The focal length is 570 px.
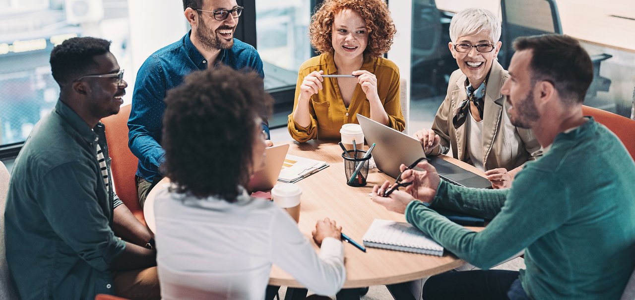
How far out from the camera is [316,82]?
256cm

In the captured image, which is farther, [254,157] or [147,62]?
[147,62]

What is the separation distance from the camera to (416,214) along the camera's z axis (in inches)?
66.4

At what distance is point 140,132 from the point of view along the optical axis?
255 cm

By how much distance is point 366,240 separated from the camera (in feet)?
5.52

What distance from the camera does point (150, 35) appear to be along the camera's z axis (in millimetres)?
3588

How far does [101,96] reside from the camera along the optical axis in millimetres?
1808

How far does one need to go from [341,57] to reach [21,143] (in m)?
2.01

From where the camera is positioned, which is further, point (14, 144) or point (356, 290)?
point (14, 144)

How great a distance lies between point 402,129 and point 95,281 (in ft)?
5.01

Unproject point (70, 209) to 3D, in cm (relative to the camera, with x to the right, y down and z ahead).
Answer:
(-71, 17, 166)

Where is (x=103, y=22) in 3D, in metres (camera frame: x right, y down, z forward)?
(-1.28, -0.77, 3.43)

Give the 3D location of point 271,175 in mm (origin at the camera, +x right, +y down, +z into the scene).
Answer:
(-161, 91, 2010)

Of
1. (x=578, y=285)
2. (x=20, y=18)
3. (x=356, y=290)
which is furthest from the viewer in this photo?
(x=20, y=18)

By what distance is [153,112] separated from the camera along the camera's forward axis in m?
2.60

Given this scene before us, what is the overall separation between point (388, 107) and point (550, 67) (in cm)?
126

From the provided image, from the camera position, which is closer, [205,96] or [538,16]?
[205,96]

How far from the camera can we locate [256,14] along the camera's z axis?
3850 millimetres

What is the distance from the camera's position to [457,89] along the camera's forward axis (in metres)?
2.57

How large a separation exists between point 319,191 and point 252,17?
202 cm

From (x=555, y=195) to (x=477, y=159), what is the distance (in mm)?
1126

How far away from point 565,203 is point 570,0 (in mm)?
2557

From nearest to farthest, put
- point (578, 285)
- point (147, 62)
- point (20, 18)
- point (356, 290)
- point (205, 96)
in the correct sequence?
point (205, 96)
point (578, 285)
point (356, 290)
point (147, 62)
point (20, 18)
